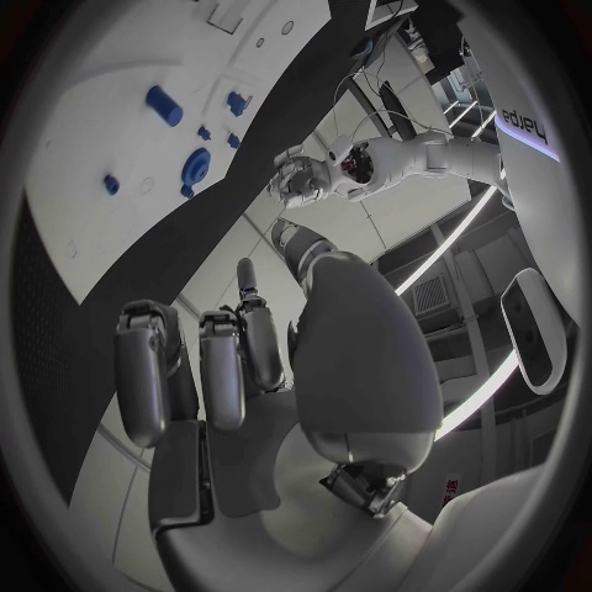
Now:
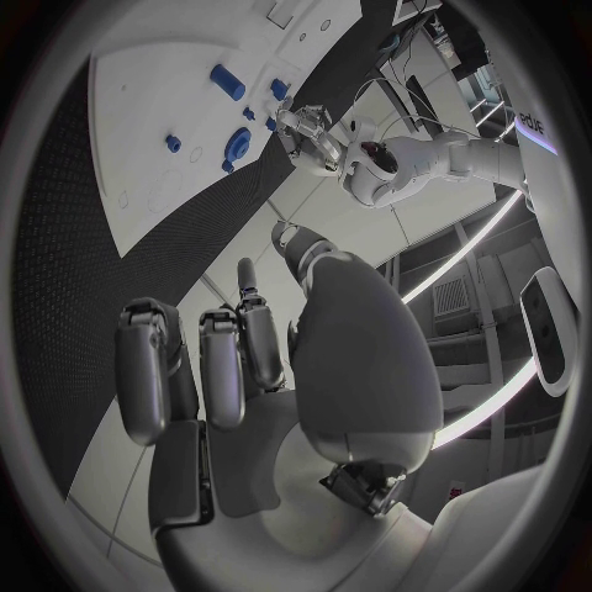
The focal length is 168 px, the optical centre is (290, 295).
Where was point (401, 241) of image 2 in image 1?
[378, 246]
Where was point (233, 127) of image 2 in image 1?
[188, 150]
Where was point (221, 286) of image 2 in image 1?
[197, 306]
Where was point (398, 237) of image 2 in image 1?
[376, 243]
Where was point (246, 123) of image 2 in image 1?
[202, 144]
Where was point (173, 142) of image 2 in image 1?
[111, 183]
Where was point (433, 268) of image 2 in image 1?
[412, 268]
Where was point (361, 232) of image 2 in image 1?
[339, 241]
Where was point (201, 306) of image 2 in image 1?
hidden
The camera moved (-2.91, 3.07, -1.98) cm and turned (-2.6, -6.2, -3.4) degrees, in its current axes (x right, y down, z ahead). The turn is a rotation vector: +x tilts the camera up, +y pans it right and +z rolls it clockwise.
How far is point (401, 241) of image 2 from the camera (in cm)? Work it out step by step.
In image 1: (378, 246)
Lens distortion: too large to triangulate
Depth: about 133.1 cm
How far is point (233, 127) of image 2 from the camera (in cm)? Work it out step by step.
In image 1: (188, 150)
Lens distortion: too large to triangulate
Depth: about 21.8 cm
